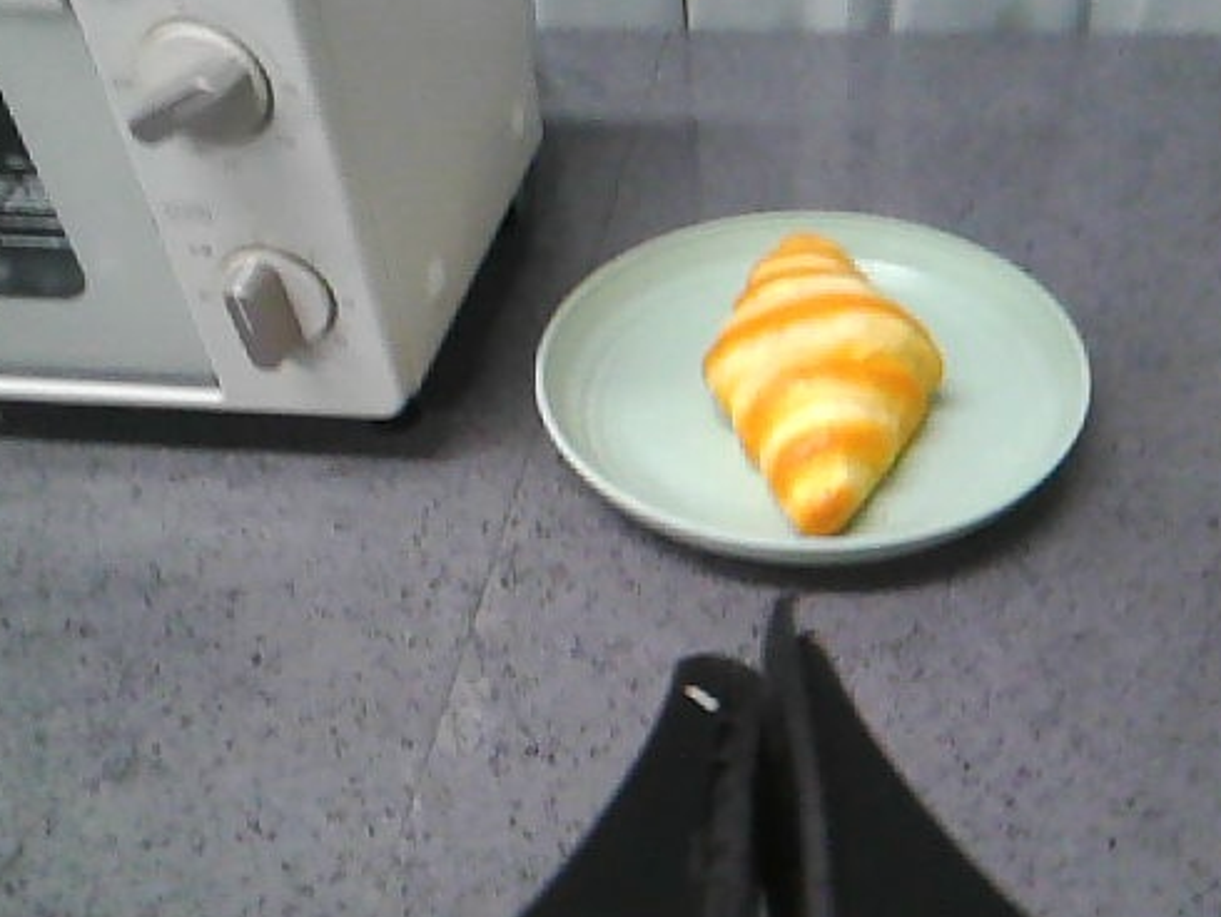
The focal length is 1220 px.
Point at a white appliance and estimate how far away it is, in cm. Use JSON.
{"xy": [245, 120], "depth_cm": 34.6}
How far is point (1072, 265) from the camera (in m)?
0.532
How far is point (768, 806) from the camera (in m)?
0.096
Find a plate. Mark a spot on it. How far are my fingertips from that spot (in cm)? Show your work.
Where the fingertips would meet: at (763, 746), depth ≈ 11.7 cm
Plate: at (631, 414), depth ≈ 45.5 cm
Forward = object depth − fingertip depth = 45.5 − 11.7 = 33.8 cm
Right of the fingertips ≈ -4.0 cm
Down from the fingertips ≈ -3.0 cm
Straight-line distance = √(forward² + right² + down²) = √(33.8² + (-4.0)² + (-3.0)²) = 34.2 cm
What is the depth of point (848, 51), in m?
0.715
